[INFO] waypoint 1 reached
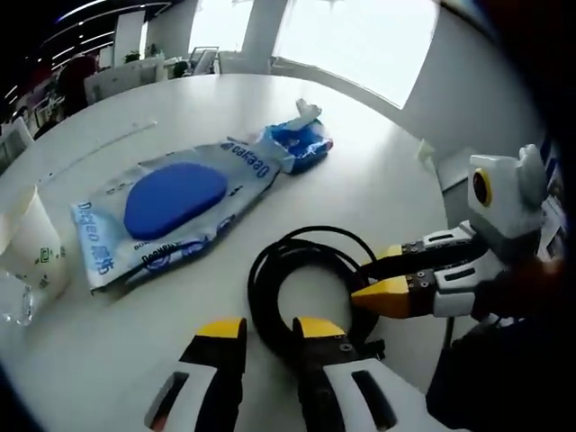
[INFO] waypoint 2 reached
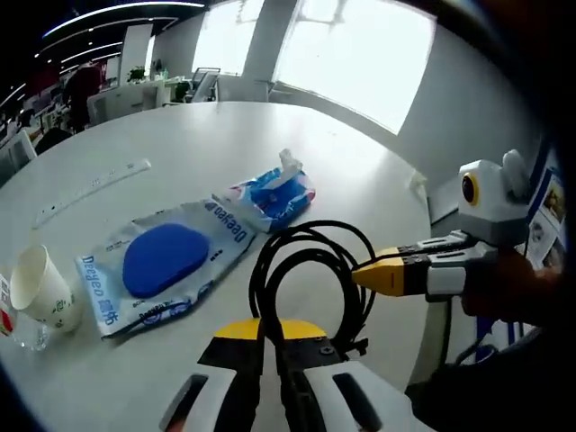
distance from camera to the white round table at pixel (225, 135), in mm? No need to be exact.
439 millimeters
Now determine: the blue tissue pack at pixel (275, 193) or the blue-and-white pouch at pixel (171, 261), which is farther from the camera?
the blue tissue pack
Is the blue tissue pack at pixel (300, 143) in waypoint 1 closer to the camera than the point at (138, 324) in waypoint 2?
no
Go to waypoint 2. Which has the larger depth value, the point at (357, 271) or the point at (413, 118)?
the point at (413, 118)
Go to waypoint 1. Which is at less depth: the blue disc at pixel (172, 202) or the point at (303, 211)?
the blue disc at pixel (172, 202)
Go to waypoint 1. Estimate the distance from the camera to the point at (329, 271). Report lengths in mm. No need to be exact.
159 millimeters
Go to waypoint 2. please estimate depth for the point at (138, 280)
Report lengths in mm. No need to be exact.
152 millimeters
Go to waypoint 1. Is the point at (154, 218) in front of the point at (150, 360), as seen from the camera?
no
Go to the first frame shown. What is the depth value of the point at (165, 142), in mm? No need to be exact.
224 millimeters
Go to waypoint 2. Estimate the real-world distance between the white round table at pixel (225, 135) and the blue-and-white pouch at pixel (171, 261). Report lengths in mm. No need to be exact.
378 millimeters
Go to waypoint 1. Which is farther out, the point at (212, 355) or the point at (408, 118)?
the point at (408, 118)
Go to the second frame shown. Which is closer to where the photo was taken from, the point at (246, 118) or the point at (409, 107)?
the point at (246, 118)
